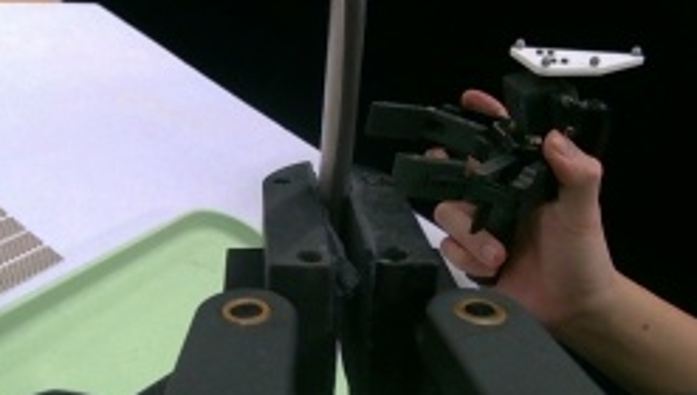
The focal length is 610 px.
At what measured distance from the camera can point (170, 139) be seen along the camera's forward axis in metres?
0.46

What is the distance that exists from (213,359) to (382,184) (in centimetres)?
5.0

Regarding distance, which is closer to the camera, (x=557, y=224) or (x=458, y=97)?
(x=557, y=224)

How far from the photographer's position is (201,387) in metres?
0.06

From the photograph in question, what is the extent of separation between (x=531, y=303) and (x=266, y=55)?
33.86 inches

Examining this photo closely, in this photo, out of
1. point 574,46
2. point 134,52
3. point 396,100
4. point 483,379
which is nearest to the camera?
point 483,379

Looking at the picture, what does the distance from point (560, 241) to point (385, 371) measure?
1.104ft

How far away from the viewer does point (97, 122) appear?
42.2 cm

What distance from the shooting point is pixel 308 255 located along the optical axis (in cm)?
8.4

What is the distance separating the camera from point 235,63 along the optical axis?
1191 millimetres

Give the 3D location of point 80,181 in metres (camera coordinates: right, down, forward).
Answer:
(-0.162, -0.010, 0.352)

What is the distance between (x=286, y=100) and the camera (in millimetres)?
1173

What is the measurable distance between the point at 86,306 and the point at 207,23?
1019 millimetres

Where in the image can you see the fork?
[348, 69]

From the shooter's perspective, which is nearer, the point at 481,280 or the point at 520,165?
the point at 520,165

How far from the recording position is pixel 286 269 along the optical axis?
0.261 ft

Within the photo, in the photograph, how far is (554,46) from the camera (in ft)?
3.37

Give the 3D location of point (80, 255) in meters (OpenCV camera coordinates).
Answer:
(-0.138, 0.030, 0.300)
